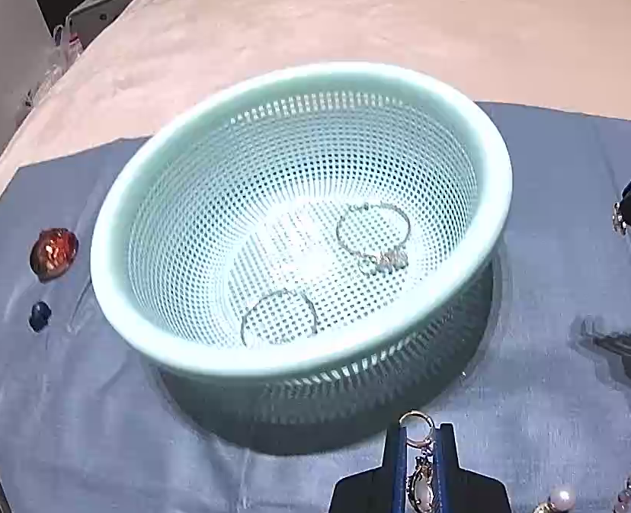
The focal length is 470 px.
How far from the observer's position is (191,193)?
0.936 ft

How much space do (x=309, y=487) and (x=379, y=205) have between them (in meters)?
0.17

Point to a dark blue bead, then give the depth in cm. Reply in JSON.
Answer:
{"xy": [39, 313], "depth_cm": 30.0}

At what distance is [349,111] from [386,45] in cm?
20.8

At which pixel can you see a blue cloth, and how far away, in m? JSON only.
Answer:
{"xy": [569, 299], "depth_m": 0.226}

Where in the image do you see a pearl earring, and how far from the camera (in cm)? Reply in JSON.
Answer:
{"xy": [558, 503], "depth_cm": 16.2}

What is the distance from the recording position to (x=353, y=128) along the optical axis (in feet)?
0.96

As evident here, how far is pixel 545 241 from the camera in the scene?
25.4cm

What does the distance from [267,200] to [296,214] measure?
2.5cm

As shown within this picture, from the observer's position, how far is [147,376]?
9.96 inches

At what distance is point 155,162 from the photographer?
264 mm

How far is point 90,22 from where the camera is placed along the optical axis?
136.6cm

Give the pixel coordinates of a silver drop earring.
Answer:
[418,480]

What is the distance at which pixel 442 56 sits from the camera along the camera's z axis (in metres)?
0.41

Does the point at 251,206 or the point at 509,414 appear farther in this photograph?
the point at 251,206

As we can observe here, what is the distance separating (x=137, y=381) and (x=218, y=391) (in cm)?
5.6

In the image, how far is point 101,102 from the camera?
532 mm

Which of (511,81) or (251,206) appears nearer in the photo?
(251,206)

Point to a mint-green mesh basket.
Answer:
(295, 80)

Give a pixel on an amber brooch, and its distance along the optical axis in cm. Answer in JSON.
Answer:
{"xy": [53, 251], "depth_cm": 33.2}

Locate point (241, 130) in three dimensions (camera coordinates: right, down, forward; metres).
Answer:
(-0.049, -0.080, 0.293)

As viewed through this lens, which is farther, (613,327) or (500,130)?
(500,130)

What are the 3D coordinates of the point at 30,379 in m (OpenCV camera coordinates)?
(-0.201, 0.074, 0.274)
